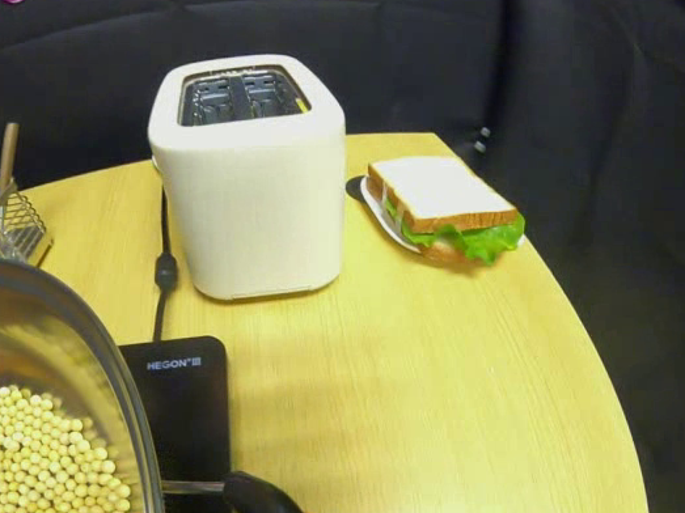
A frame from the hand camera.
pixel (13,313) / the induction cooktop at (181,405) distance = 111 mm
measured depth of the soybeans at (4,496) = 119 mm
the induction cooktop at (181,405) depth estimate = 210 mm
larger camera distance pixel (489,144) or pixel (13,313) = pixel (489,144)
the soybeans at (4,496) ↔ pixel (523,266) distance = 442 mm
